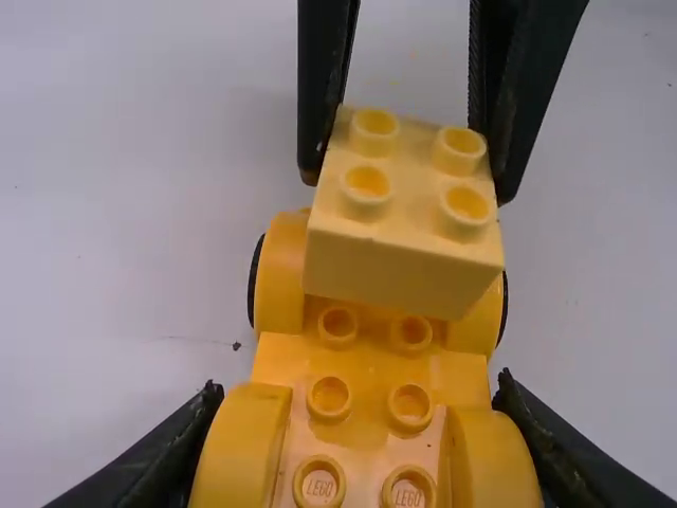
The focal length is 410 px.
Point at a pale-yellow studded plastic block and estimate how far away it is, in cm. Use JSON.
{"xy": [402, 266], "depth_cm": 7.0}
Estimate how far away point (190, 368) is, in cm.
10.7
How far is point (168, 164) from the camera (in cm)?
15.7
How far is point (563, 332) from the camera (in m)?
0.120
